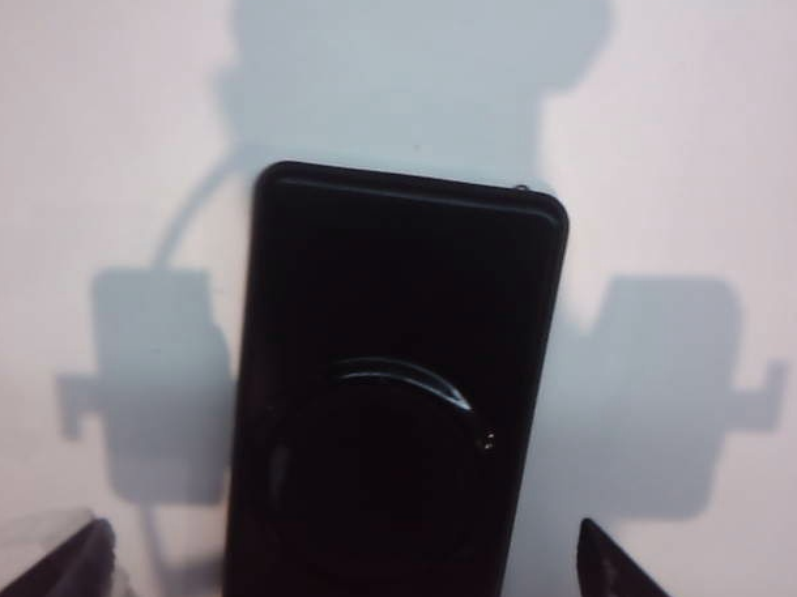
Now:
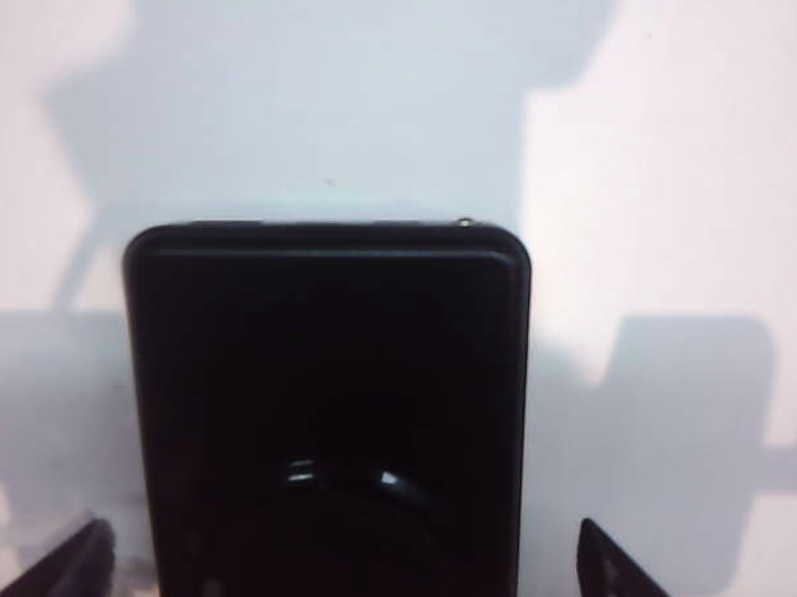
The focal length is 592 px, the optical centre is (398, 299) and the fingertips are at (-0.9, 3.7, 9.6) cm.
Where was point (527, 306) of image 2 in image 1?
[561, 258]
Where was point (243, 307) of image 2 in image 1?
[344, 232]
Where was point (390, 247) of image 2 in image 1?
[464, 199]
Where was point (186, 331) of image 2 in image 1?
[297, 246]
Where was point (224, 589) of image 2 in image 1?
[289, 453]
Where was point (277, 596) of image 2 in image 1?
[330, 467]
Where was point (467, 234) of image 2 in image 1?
[522, 196]
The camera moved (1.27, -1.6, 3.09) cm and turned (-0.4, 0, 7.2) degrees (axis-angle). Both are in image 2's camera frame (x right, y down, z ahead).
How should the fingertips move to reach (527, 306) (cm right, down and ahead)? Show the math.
Same point in image 1: (561, 258)
Lens distortion: small
Without the rotation = (561, 258) rotated by (0.4, 0, -7.2) degrees = (554, 234)
Shift in y = 234 − 306 = -72 px
Pixels from centre = 234 − 299 = -65 px
Depth = (focal length × move down − pixels from centre × move ahead) ÷ shift = (592 × (-1.6) − (-65) × 3.09) ÷ (-72) = (-947.2 − (-200.85)) ÷ (-72) = -746.35 ÷ (-72) = 10.4 cm
Right of the camera = (x − centre x) × depth ÷ focal length = (527 − 398) × 10.4 ÷ 592 = 2.3 cm
Down from the camera = (y − centre y) × depth ÷ focal length = (306 − 299) × 10.4 ÷ 592 = 0.1 cm
Offset = (right, down, depth) − fingertips = (2.3, 0.1, 10.4) − (-0.9, 3.7, 9.6) = (3.2, -3.6, 0.8) cm
Between the fingers? no
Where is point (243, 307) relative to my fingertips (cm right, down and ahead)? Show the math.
Same point in image 1: (344, 232)
Lens distortion: small
Without the rotation = (344, 232) rotated by (0.4, 0, -7.2) degrees = (336, 235)
Shift in x = 336 − 243 = 93 px
Pixels from centre = 336 − 398 = -62 px
Depth = (focal length × move right − pixels from centre × move ahead) ÷ shift = (592 × 1.27 − (-62) × 3.09) ÷ 93 = (751.84 − (-191.58)) ÷ 93 = 943.42 ÷ 93 = 10.1 cm
Right of the camera = (x − centre x) × depth ÷ focal length = (243 − 398) × 10.1 ÷ 592 = -2.6 cm
Down from the camera = (y − centre y) × depth ÷ focal length = (307 − 299) × 10.1 ÷ 592 = 0.1 cm
Offset = (right, down, depth) − fingertips = (-2.6, 0.1, 10.1) − (-0.9, 3.7, 9.6) = (-1.7, -3.6, 0.5) cm
Between the fingers? no
